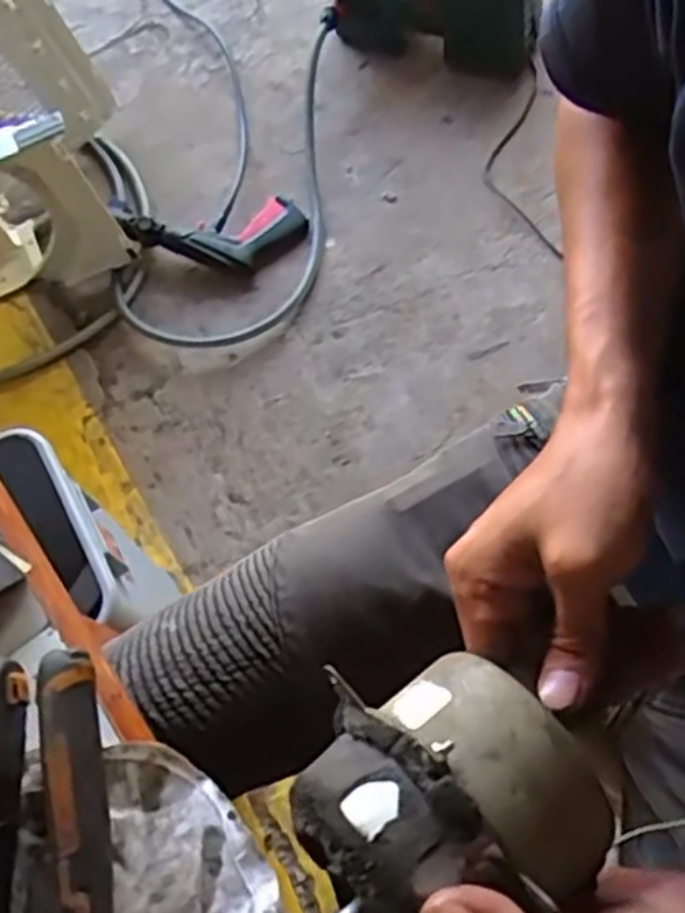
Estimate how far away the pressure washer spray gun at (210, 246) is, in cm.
134.9
